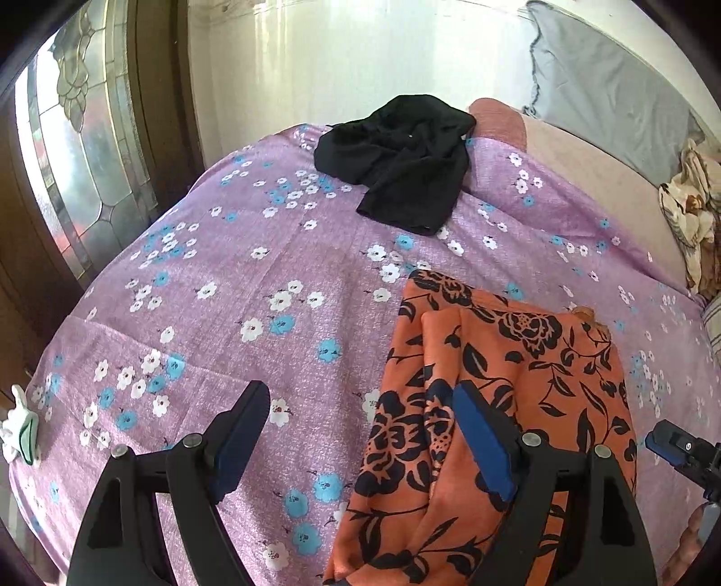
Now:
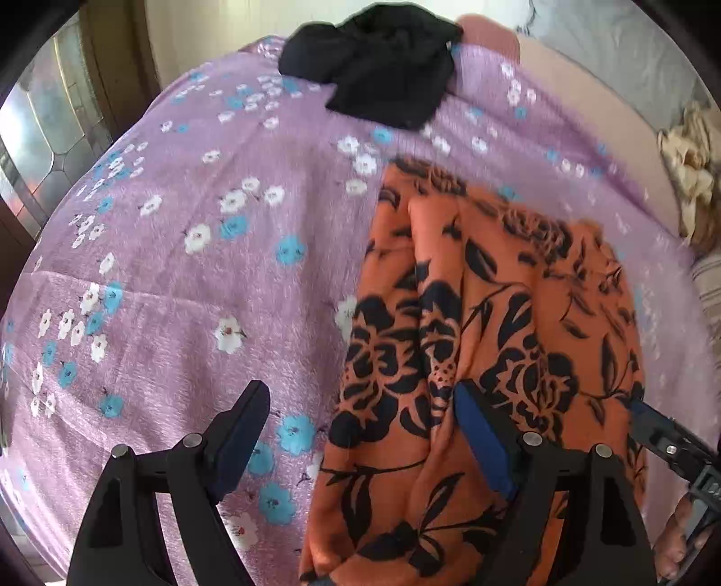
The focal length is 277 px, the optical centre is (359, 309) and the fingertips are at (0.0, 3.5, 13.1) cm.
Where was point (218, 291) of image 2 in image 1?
[270, 377]
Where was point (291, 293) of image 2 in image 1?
[329, 384]
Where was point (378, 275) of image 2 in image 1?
[395, 376]
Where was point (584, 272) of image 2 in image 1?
[571, 357]
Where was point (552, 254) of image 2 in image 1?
[540, 348]
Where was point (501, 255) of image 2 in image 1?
[492, 356]
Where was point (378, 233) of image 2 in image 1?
[397, 343]
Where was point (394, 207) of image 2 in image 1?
[411, 319]
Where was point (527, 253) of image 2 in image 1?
[514, 352]
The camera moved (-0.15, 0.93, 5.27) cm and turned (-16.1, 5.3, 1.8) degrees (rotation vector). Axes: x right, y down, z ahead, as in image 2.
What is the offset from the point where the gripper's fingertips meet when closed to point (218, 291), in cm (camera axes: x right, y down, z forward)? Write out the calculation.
Match in image 1: (270, 377)
Lens distortion: too large to triangulate
Depth by eye ≈ 15.9 cm
Right of the camera ≈ -8.9 cm
Down from the camera ≈ -1.2 cm
From the fingertips = (right, down, depth) − fingertips = (-8.9, -1.2, 15.9) − (0.0, 3.5, 13.1) = (-8.9, -4.7, 2.8) cm
If I closed now, would that point be between the fingertips? no
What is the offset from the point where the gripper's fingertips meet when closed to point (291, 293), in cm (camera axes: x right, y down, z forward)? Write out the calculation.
Match in image 1: (329, 384)
Lens distortion: too large to triangulate
Depth by eye ≈ 16.0 cm
Right of the camera = (x − centre x) × depth ÷ focal length = (291 − 359) × 16.0 ÷ 277 = -3.9 cm
Down from the camera = (y − centre y) × depth ÷ focal length = (293 − 309) × 16.0 ÷ 277 = -0.9 cm
From the fingertips = (right, down, depth) − fingertips = (-3.9, -0.9, 16.0) − (0.0, 3.5, 13.1) = (-3.9, -4.4, 2.9) cm
If I closed now, would that point be between the fingertips? no
